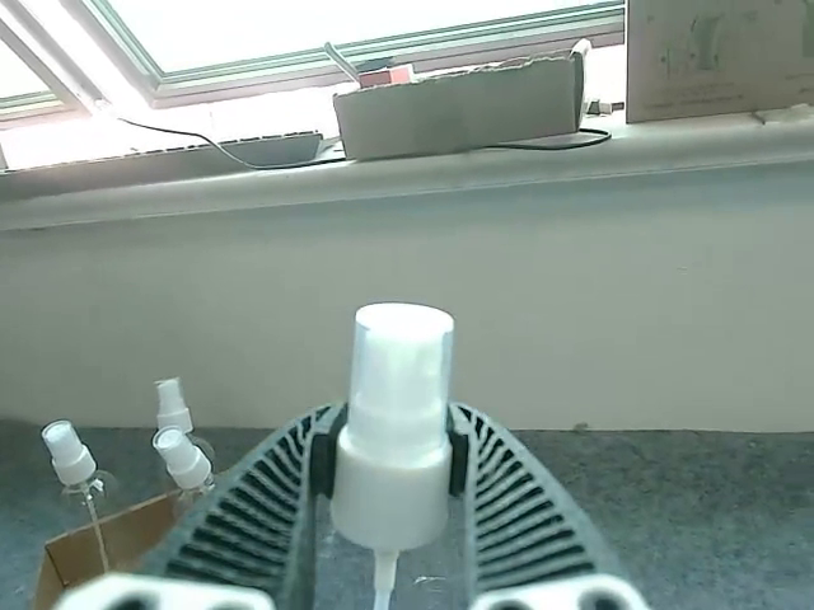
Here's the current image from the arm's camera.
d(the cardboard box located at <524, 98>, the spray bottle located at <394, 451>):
34.6 cm
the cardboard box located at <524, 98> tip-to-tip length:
17.9 cm
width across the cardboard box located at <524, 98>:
5.3 cm
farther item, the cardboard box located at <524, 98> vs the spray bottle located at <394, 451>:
the cardboard box
